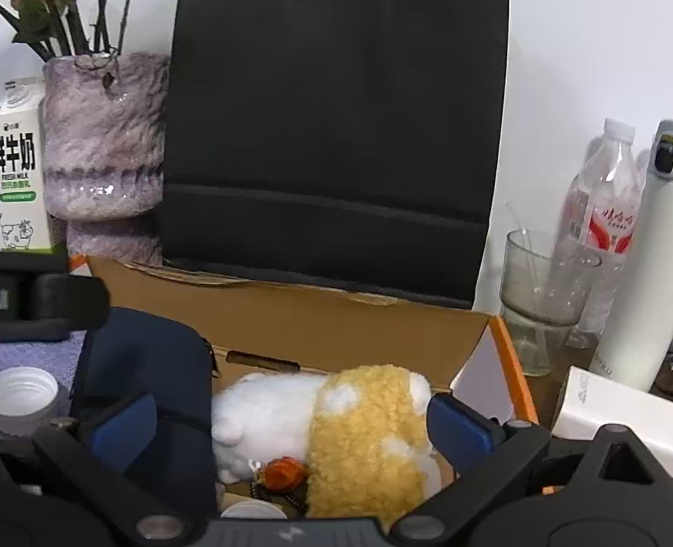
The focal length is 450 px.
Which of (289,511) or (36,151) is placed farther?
(36,151)

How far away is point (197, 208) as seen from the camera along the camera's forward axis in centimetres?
33.9

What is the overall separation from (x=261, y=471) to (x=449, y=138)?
9.47 inches

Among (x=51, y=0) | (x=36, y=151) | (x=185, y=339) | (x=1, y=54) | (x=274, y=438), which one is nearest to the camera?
(x=274, y=438)

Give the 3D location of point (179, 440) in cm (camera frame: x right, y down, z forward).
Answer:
(-6.8, 7.4, 17.8)

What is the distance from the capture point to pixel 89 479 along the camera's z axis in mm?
60

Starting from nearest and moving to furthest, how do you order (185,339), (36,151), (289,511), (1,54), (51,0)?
(289,511), (185,339), (51,0), (36,151), (1,54)

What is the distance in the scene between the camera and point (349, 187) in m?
0.323

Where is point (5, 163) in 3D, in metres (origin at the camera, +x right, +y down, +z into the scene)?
(-0.337, -0.119, 0.354)

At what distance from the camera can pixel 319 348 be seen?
0.325 m

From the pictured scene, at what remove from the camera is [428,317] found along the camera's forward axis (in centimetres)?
30.0

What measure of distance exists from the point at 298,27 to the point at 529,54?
0.226 meters

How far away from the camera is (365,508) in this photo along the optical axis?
0.485 ft

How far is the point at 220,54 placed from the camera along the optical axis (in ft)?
0.985

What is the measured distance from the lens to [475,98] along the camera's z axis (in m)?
0.277

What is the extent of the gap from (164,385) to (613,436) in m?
0.185

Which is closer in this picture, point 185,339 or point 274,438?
point 274,438

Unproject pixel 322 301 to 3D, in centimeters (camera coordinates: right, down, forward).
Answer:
(-1.0, 2.0, 30.9)

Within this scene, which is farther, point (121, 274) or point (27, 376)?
point (121, 274)

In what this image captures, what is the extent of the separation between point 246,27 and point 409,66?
0.124 meters

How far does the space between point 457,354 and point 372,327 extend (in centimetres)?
6.5

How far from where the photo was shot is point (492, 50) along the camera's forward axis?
0.857 feet
